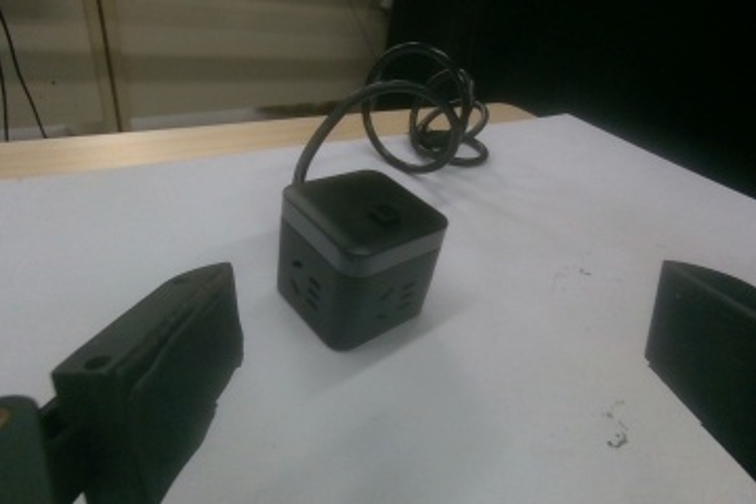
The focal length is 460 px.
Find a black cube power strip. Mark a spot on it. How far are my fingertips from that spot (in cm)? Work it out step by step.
Where the fingertips would meet: at (440, 278), depth: about 11.2 cm
Black cube power strip: at (364, 234), depth: about 18.6 cm
Forward = object depth - fingertip depth = 18.6 - 11.2 = 7.4 cm
Right of the fingertips: about -2.4 cm
Down from the fingertips: about -1.4 cm
Total distance = sqrt(forward^2 + right^2 + down^2) = sqrt(7.4^2 + (-2.4)^2 + (-1.4)^2) = 7.9 cm
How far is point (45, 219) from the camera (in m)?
0.240
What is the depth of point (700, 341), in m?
0.079
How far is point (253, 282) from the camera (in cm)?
23.4
